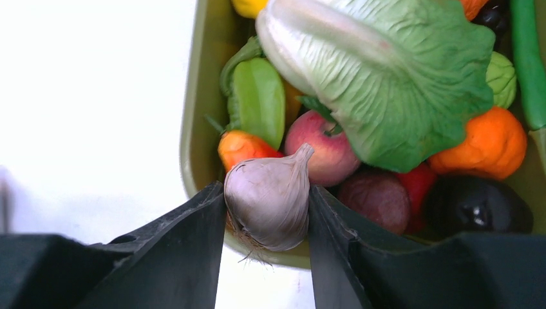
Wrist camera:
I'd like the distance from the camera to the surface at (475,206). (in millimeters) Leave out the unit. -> 192
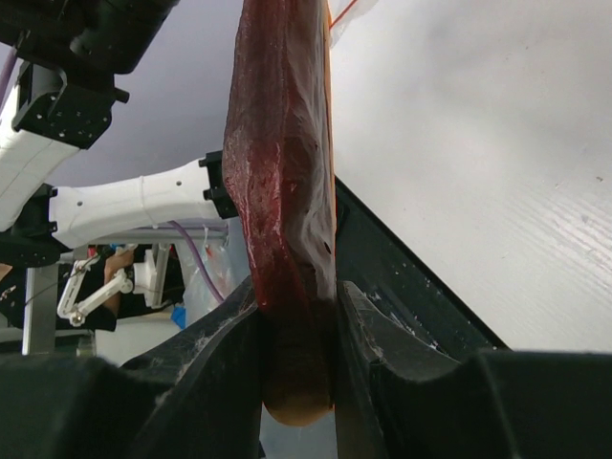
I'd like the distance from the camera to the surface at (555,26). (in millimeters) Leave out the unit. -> 302
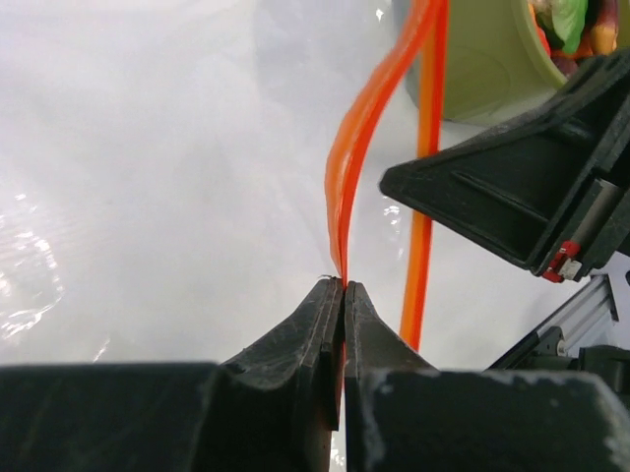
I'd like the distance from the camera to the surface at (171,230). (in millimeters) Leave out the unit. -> 339
